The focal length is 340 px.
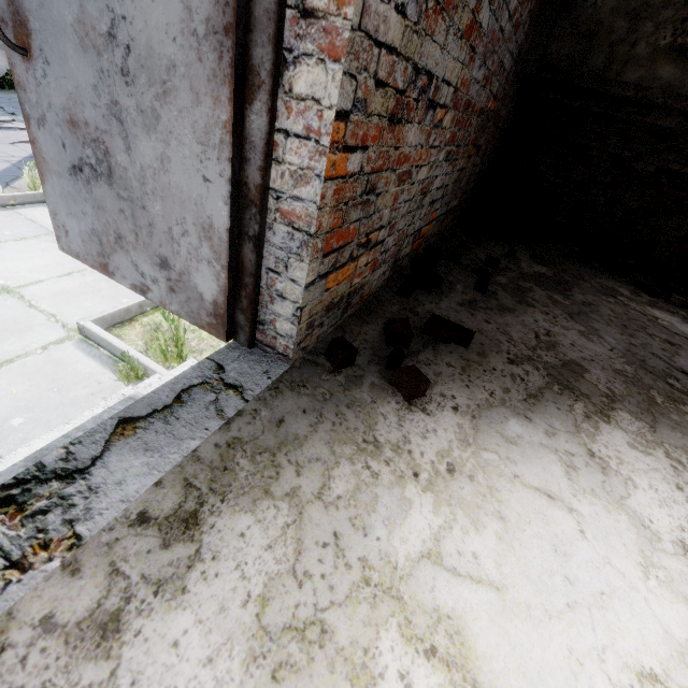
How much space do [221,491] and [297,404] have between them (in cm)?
44

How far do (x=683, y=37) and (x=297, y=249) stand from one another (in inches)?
161

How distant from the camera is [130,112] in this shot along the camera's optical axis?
48.5 inches

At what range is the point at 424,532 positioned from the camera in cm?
107

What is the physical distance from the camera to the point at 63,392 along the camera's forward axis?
2.56 m

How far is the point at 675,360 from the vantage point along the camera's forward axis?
2.56 m

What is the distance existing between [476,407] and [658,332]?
97.9 inches

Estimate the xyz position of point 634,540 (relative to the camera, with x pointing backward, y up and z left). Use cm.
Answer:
(-123, -70, -104)

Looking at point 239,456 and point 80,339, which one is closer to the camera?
point 239,456

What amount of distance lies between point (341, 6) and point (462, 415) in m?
1.46

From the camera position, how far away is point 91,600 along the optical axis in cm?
78

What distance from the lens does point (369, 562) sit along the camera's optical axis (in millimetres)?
969

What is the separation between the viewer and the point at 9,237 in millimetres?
4039

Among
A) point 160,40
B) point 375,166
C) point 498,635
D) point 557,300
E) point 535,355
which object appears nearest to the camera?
point 498,635

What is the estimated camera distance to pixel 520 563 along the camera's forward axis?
107 cm

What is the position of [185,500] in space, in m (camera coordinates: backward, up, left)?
(-0.99, -0.45, 0.46)

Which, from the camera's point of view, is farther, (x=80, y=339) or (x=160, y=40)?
(x=80, y=339)

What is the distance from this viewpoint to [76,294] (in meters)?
3.49

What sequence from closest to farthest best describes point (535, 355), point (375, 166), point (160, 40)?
point (160, 40) → point (375, 166) → point (535, 355)

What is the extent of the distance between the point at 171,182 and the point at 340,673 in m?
1.58

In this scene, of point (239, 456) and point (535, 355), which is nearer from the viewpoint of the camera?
point (239, 456)

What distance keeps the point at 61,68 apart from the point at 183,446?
1476 millimetres

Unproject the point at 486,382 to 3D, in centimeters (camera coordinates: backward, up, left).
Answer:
(-179, -20, -74)
